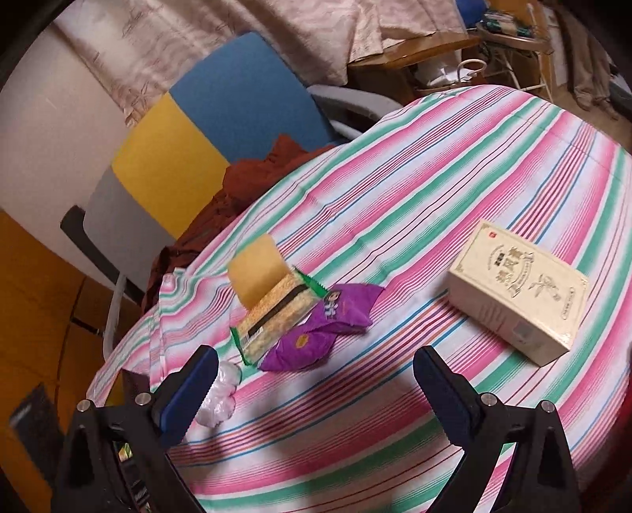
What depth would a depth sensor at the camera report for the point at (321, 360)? 8.0 in.
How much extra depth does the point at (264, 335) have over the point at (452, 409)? 6.1 in.
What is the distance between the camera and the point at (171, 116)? 23.5 in.
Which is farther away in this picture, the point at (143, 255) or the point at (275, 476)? The point at (143, 255).
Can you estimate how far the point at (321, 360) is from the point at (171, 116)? 35.4 in.
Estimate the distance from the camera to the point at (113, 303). 30.9 in.
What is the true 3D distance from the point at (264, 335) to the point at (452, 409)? 7.3 in.
